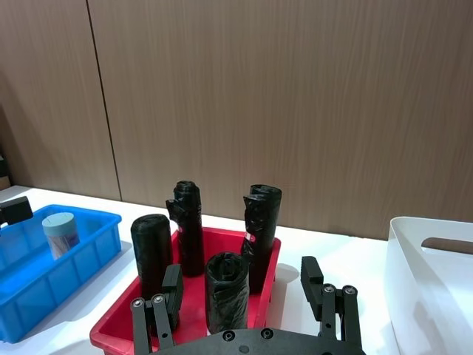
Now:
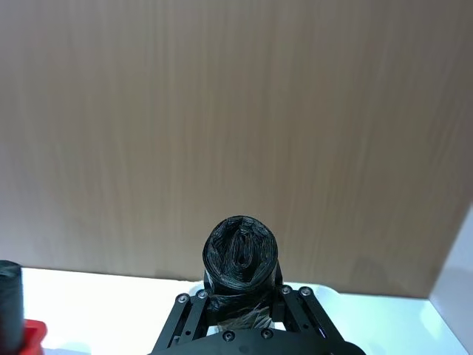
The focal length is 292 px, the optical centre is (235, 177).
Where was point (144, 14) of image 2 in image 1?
[356, 12]
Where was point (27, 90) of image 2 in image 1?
[255, 78]
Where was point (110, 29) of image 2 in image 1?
[327, 26]
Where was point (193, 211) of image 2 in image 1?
[372, 172]
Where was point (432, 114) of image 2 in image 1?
out of view
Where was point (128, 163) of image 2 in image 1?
[323, 131]
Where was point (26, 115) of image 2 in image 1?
[250, 96]
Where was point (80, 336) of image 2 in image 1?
[285, 262]
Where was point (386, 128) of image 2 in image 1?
out of view
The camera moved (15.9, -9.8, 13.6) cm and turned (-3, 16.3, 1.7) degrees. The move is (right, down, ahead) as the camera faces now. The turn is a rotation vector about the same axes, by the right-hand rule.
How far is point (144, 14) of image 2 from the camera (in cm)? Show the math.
Same point in image 1: (356, 12)
Lens distortion: small
With the camera's turn undone = (356, 12) rotated by (3, -16.3, -1.7) degrees = (264, 2)
Parallax in x = 264 - 144 = 120 px
Pixels from centre = 264 - 235 = 29 px
Depth = (focal length * move right - pixels from centre * move ahead) / parallax = (292 * 15.9 - 29 * 13.6) / 120 = (4642.8 - 394.4) / 120 = 4248.4 / 120 = 35.4 cm
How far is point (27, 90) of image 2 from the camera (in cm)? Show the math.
Same point in image 1: (255, 78)
Lens distortion: small
With the camera's turn undone = (255, 78) rotated by (3, -16.3, -1.7) degrees = (167, 59)
Parallax in x = 167 - 27 = 140 px
Pixels from centre = 167 - 235 = -68 px
Depth = (focal length * move right - pixels from centre * move ahead) / parallax = (292 * 15.9 - (-68) * 13.6) / 140 = (4642.8 - (-924.8)) / 140 = 5567.6 / 140 = 39.8 cm
